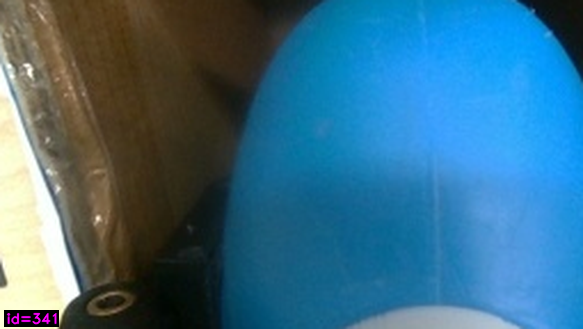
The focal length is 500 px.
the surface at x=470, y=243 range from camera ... 6.3 cm
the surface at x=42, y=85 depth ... 6.8 cm
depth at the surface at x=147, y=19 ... 9.6 cm
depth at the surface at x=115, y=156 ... 8.1 cm
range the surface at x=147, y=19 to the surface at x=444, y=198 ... 6.5 cm
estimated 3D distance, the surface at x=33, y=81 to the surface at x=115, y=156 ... 1.8 cm
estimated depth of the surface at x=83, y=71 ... 7.4 cm
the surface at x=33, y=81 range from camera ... 6.8 cm
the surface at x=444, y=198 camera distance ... 6.4 cm
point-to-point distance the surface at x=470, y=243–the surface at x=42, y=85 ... 5.9 cm
